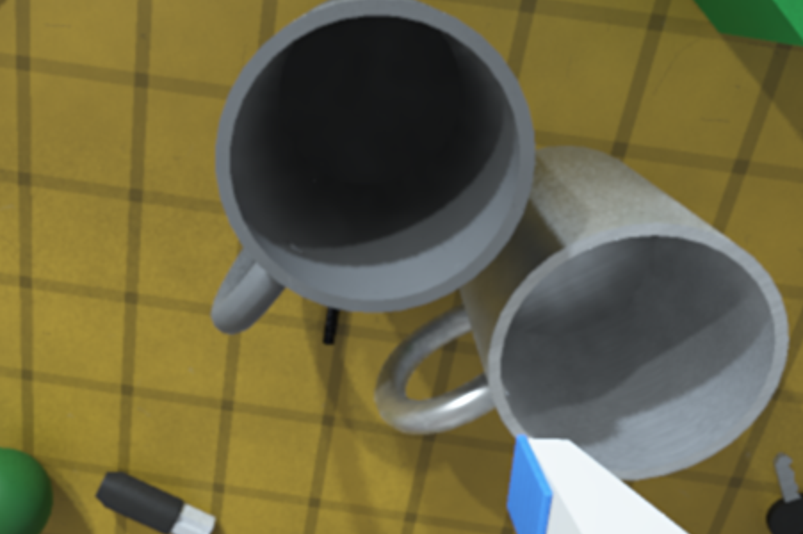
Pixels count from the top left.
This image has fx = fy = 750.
how much sideways and how much vertical for the gripper to target the plug located at (154, 508)
=> Left by 5.5 centimeters and down by 12.9 centimeters
quick check: the ball located at (0, 504) left or right of the tool tip
=> Left
I want to know the distance between the gripper fingertips and the mug located at (606, 326).
=> 19.4 centimeters
how far is the key located at (796, 509) off the gripper centerline, left or right?
=> Right by 20.1 centimeters
How deep is the mug located at (369, 159) relative to the fingertips, in the gripper's pointing direction?
=> 15.9 centimeters
